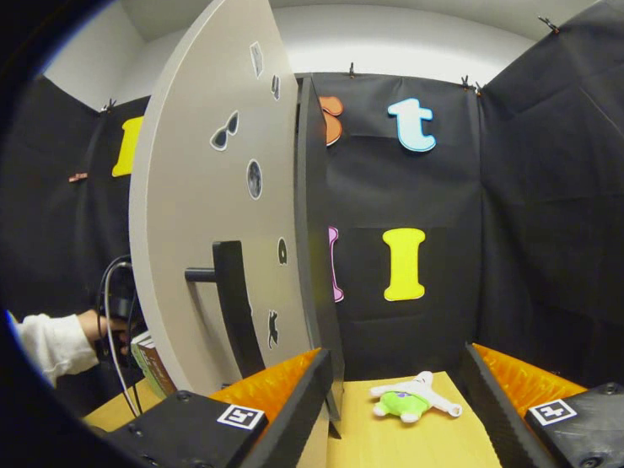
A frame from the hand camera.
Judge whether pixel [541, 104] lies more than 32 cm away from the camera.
Yes.
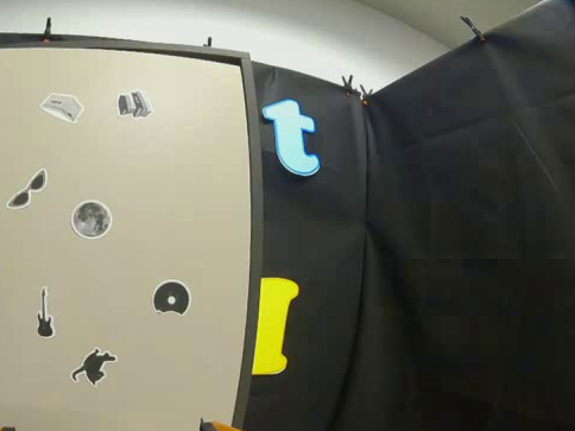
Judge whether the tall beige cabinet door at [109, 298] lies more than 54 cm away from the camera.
No.
